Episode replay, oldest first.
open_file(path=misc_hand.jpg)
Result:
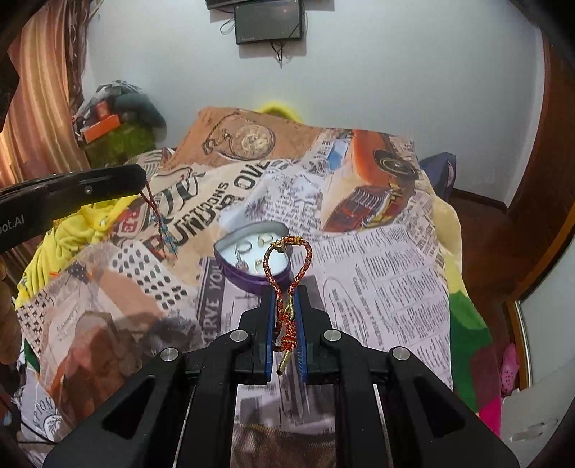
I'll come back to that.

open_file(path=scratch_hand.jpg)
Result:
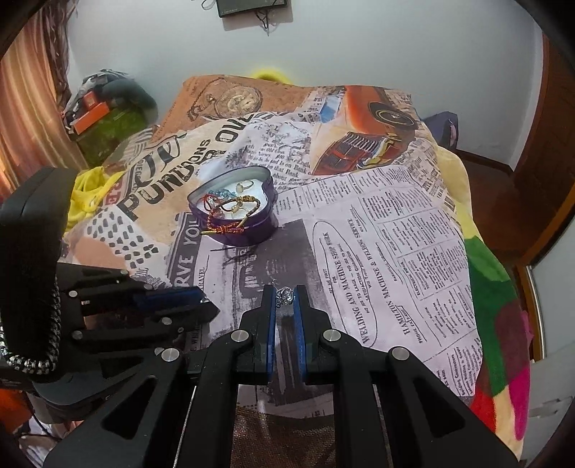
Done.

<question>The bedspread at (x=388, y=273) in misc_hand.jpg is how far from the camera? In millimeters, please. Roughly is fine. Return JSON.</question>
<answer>{"estimate_mm": 262}</answer>
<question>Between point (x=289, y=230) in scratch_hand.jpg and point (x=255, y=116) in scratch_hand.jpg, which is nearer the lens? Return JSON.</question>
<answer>{"estimate": "point (x=289, y=230) in scratch_hand.jpg"}</answer>
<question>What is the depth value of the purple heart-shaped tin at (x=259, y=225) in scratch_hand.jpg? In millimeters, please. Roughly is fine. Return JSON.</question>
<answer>{"estimate_mm": 207}</answer>
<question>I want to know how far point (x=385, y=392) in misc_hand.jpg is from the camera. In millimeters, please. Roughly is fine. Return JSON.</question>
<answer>{"estimate_mm": 56}</answer>
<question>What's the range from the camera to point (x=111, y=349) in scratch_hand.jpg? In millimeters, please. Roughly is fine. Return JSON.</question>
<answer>{"estimate_mm": 77}</answer>
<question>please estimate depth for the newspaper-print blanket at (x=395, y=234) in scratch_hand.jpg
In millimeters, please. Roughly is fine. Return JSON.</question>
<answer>{"estimate_mm": 202}</answer>
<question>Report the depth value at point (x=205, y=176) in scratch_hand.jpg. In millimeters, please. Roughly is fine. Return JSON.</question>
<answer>{"estimate_mm": 285}</answer>
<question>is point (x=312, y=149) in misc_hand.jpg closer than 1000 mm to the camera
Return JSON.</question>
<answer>{"estimate": true}</answer>
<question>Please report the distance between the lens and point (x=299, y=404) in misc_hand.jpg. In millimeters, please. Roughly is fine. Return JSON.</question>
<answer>{"estimate_mm": 146}</answer>
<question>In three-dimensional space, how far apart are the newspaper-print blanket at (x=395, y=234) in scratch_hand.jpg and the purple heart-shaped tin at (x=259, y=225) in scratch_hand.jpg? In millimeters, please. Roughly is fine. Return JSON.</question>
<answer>{"estimate_mm": 134}</answer>
